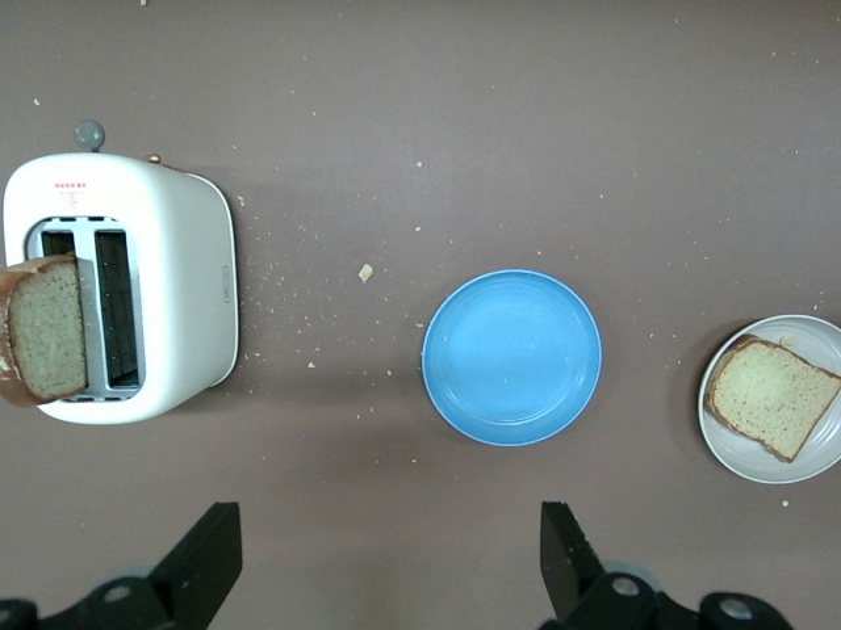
1. what's the in-plane offset to the toaster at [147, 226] from the tool tip's line
I need it in centimeters. Number only. Positive means right and up.
-20.9, +11.6
2. Align with the blue plate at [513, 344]: left or right?
right
3. What's the remaining forward stroke to the blue plate, in centimeters? Number only.
41.5
4. How far does the camera sit from the toaster, in centimeters? Number only.
40.1
